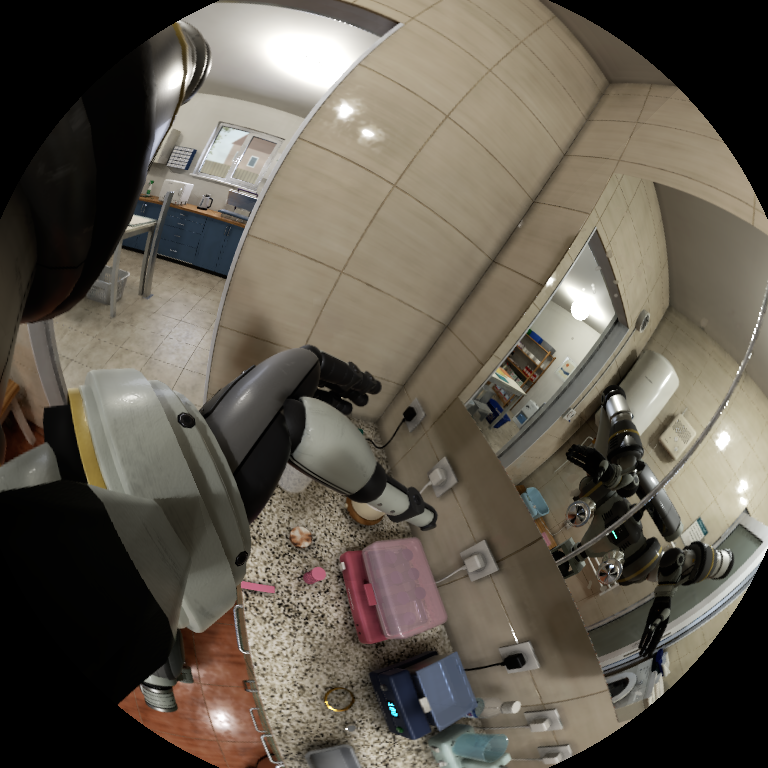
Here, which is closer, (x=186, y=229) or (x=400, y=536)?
(x=400, y=536)

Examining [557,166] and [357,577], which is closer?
[357,577]

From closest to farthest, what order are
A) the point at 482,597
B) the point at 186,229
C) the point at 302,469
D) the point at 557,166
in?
the point at 302,469, the point at 482,597, the point at 557,166, the point at 186,229

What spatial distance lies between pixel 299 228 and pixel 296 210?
0.155 feet

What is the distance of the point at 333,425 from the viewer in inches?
3.08

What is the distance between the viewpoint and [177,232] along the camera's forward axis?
7.493 feet

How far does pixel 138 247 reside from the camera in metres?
2.10

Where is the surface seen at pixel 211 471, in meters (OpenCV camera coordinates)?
(-0.032, 0.016, 0.037)

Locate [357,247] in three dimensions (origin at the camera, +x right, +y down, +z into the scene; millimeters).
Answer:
(-67, -345, 570)

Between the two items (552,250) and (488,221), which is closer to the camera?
(552,250)

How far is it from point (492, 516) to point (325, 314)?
0.67 m

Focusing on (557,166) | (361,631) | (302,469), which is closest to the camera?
(302,469)

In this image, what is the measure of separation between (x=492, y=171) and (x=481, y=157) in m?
0.05

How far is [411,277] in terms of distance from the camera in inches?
25.93

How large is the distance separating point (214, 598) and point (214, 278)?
4.11 meters

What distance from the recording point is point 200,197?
7.967 ft

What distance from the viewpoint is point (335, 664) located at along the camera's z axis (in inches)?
10.56

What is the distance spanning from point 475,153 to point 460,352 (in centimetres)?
59.3

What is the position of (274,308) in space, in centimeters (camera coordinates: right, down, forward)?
(-29.5, -20.3, 61.4)

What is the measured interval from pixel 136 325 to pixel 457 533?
2.80 metres

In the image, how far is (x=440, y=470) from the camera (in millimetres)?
623

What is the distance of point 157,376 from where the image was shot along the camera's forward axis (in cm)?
135.2

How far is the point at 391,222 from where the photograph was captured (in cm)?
54.6
